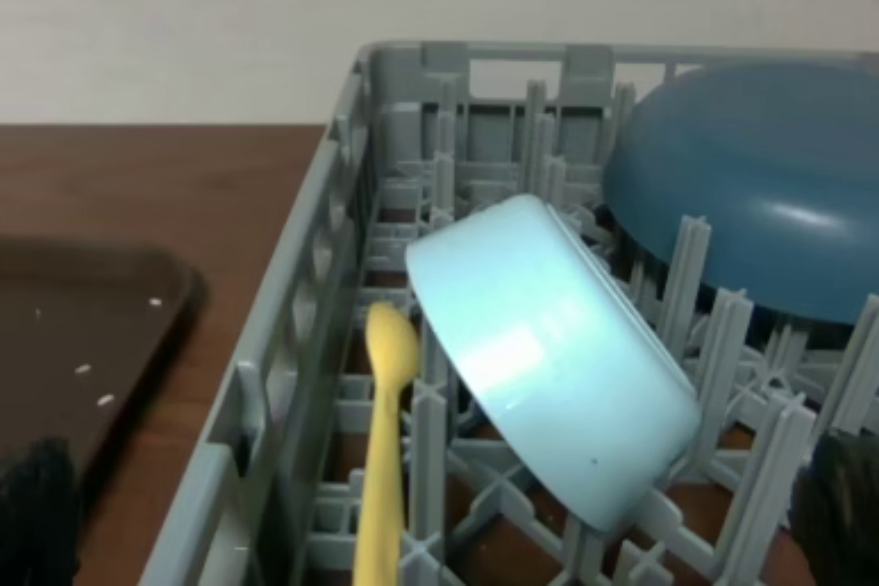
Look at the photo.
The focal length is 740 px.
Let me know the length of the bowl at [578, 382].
10 cm.
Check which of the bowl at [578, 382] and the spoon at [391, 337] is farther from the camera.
The spoon.
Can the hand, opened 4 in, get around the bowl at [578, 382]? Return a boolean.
True
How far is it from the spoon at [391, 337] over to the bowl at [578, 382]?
13 cm.
